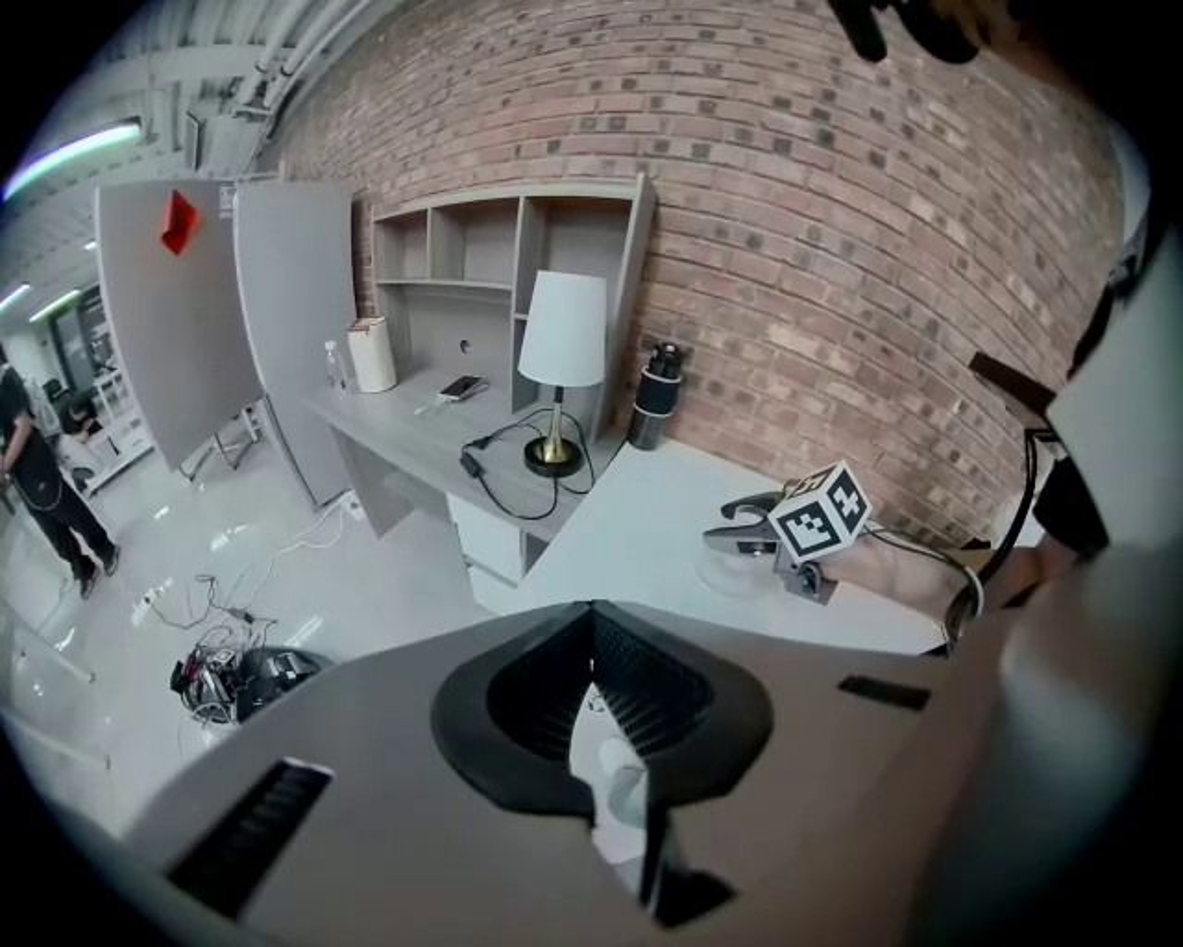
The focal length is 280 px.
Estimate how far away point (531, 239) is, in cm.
53.6
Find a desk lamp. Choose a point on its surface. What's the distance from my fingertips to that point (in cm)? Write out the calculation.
Where the fingertips would meet: pixel (609, 598), depth ≈ 11.0 cm
Desk lamp: pixel (568, 307), depth ≈ 39.9 cm
Ahead = object depth - fingertip depth = 39.9 - 11.0 = 28.9 cm
Right of the fingertips ≈ -4.2 cm
Down from the fingertips ≈ -30.6 cm
Total distance = √(ahead² + right² + down²) = √(28.9² + (-4.2)² + (-30.6)²) = 42.3 cm
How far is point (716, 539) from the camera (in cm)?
34.7
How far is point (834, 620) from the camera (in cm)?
37.4
